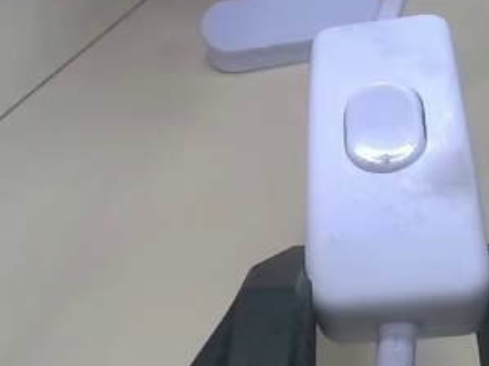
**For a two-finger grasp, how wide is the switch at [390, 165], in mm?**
11 mm

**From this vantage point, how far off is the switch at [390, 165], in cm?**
8.8 cm

